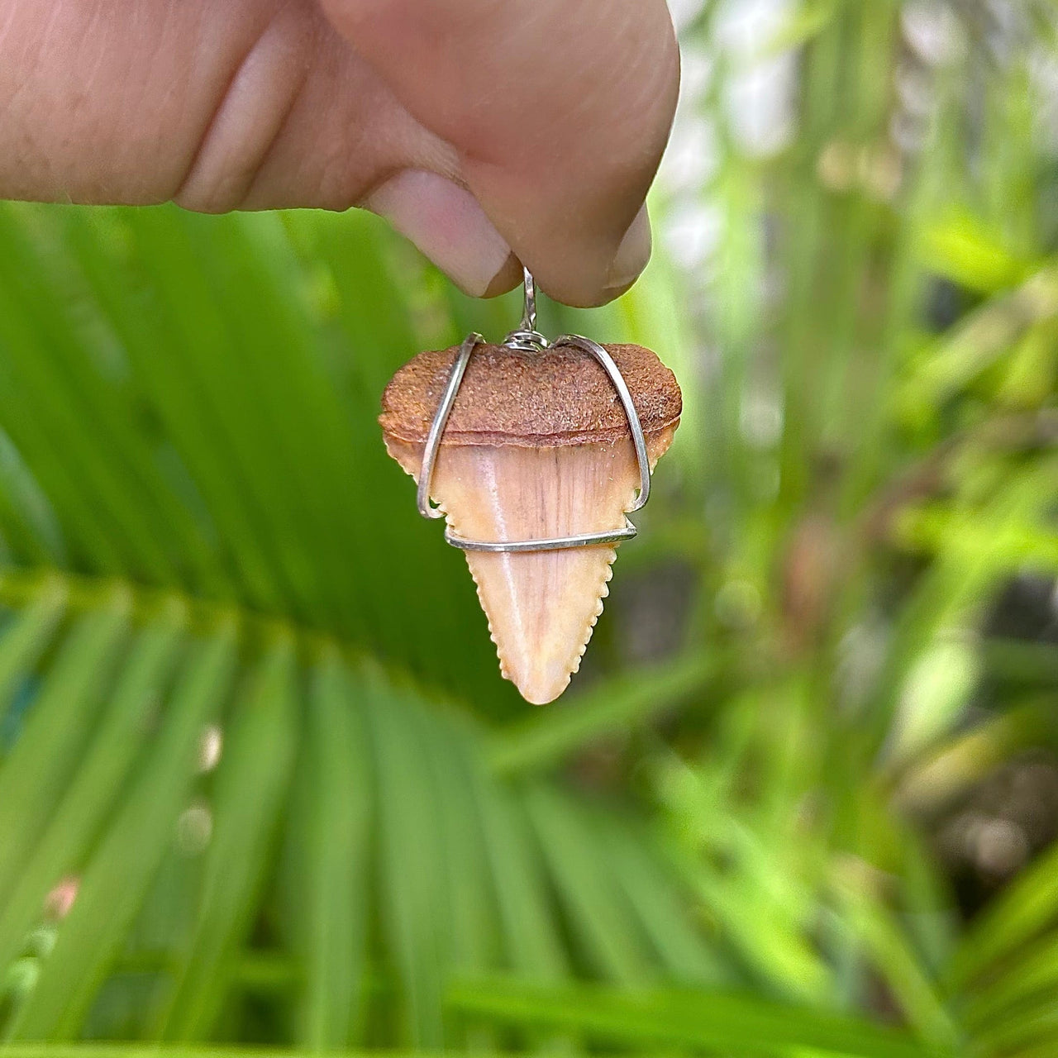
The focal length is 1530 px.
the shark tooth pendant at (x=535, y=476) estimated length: 3.9 centimeters
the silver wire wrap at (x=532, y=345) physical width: 1.9 centimeters
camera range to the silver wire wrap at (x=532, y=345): 14.6 centimeters
